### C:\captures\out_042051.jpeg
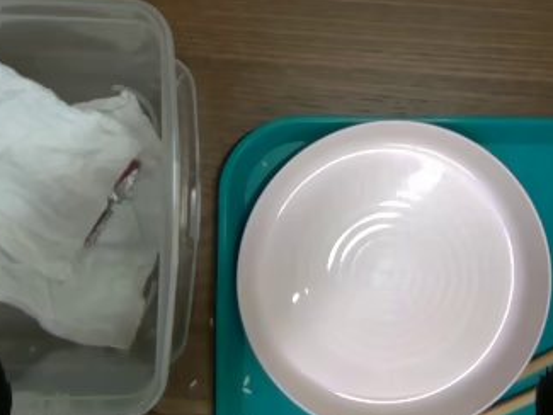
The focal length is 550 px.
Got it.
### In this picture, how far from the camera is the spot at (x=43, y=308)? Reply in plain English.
From the lens, the spot at (x=43, y=308) is about 0.324 metres away.

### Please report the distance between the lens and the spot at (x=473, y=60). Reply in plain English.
From the viewpoint of this photo, the spot at (x=473, y=60) is 0.351 metres away.

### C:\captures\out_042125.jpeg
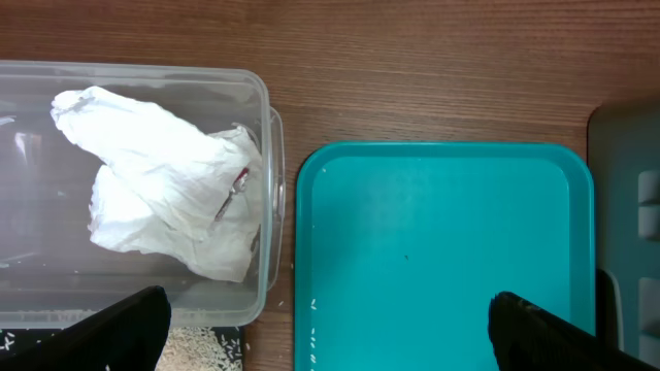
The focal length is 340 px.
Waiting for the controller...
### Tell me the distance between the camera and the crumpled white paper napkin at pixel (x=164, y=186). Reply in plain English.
The z-distance from the camera to the crumpled white paper napkin at pixel (x=164, y=186) is 0.290 metres.

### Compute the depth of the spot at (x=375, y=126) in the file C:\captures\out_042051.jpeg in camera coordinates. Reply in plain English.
The picture puts the spot at (x=375, y=126) in the file C:\captures\out_042051.jpeg at a depth of 0.325 metres.

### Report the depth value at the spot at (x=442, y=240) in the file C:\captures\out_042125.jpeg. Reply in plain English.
The estimated depth of the spot at (x=442, y=240) in the file C:\captures\out_042125.jpeg from the camera is 0.346 metres.

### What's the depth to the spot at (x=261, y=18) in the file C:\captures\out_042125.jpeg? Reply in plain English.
From where the picture was taken, the spot at (x=261, y=18) in the file C:\captures\out_042125.jpeg is about 0.347 metres away.

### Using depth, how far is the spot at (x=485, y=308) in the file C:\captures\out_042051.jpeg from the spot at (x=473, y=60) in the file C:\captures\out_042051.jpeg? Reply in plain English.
The spot at (x=485, y=308) in the file C:\captures\out_042051.jpeg and the spot at (x=473, y=60) in the file C:\captures\out_042051.jpeg are 0.157 metres apart.

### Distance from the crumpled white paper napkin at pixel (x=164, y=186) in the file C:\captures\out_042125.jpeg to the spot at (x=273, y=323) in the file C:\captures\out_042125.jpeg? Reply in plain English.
Straight-line distance, the spot at (x=273, y=323) in the file C:\captures\out_042125.jpeg to the crumpled white paper napkin at pixel (x=164, y=186) in the file C:\captures\out_042125.jpeg: 0.172 metres.

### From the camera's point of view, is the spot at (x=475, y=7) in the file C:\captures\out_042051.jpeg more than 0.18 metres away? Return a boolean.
true

